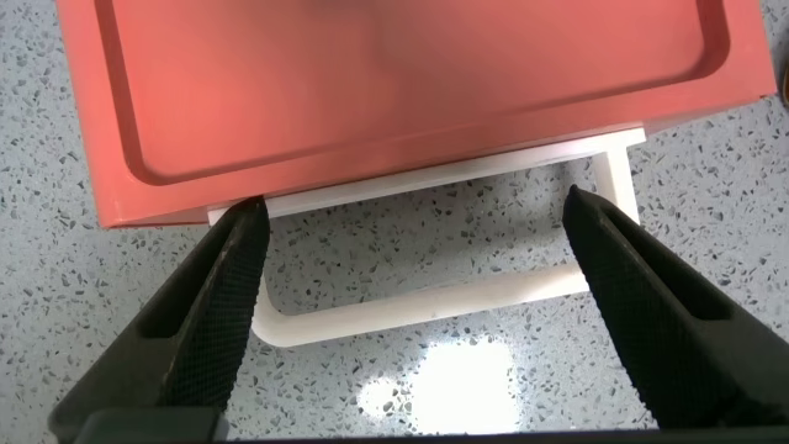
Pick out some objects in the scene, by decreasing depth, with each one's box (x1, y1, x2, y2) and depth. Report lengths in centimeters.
- white plastic frame: [251, 128, 646, 347], 14.2 cm
- red plastic box: [58, 0, 775, 227], 11.8 cm

